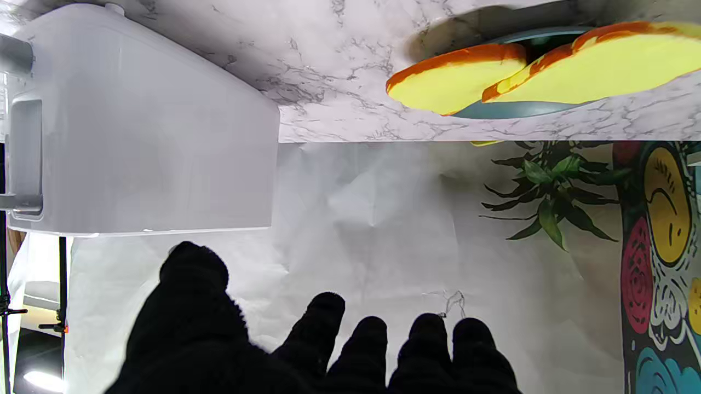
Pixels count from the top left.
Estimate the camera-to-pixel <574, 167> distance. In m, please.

0.767

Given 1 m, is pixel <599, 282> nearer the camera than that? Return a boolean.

True

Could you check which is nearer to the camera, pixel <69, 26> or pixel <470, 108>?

pixel <69, 26>

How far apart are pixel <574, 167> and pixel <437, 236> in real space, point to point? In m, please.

0.387

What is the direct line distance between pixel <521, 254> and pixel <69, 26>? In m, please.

0.862

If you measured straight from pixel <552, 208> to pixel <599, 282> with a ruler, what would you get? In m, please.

0.197

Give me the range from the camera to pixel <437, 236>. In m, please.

0.816

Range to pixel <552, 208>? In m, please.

0.753

